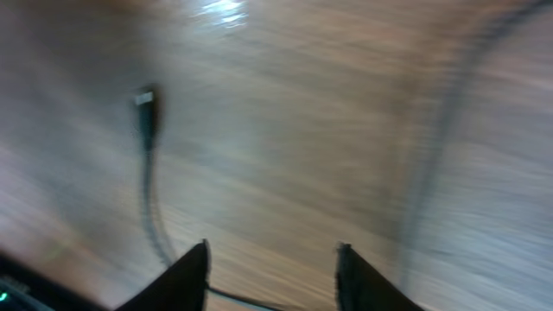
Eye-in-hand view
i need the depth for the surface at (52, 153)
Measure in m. Around 0.221 metres.
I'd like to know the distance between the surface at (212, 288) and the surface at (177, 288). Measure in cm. Around 18.6 centimetres.
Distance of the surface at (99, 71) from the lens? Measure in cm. Around 16.3 centimetres.
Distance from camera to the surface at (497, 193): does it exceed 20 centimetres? No.
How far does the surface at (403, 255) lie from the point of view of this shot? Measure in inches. Around 5.9 inches.
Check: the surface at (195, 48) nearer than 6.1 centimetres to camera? No.
